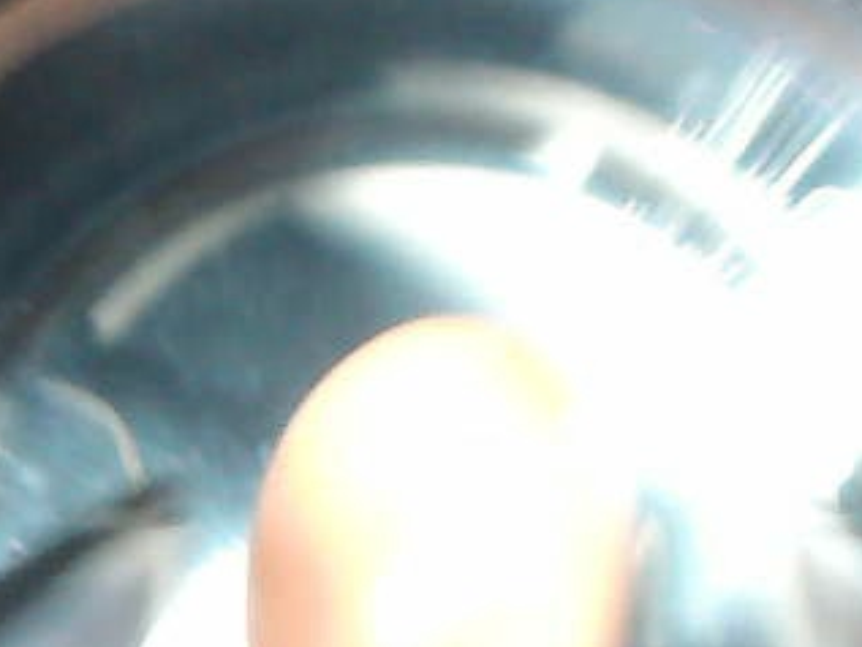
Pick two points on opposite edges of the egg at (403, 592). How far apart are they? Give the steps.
Physical size ≈ 4.8 cm
Opposite edges: (248, 584), (630, 604)
Size in the image = √((630 − 248)² + (604 − 584)²) = 383 px
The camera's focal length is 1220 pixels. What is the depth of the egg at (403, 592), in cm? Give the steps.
Distance = focal length × physical size ÷ size in the image = 1220 × 4.8 ÷ 383 = 15.3 cm
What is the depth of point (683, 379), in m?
0.195
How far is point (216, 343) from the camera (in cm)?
19.4
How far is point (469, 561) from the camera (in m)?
0.154
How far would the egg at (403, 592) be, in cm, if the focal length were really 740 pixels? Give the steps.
Distance = focal length × physical size ÷ size in the image = 740 × 4.8 ÷ 383 = 9.3 cm
